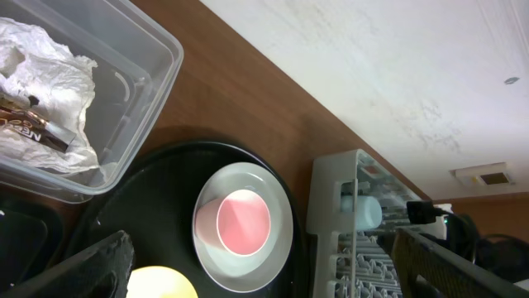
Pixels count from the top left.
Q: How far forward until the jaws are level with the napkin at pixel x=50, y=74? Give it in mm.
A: 194 millimetres
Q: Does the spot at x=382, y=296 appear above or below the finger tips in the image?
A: Below
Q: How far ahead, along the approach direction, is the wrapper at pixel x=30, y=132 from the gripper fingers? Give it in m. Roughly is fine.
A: 0.17 metres
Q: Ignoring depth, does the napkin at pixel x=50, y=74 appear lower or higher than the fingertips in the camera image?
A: Higher
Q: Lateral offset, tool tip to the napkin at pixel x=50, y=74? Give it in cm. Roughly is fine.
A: 21 centimetres left
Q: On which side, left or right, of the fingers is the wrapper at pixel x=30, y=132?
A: Left
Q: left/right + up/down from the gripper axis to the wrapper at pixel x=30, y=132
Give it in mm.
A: 226 millimetres left; 25 millimetres down
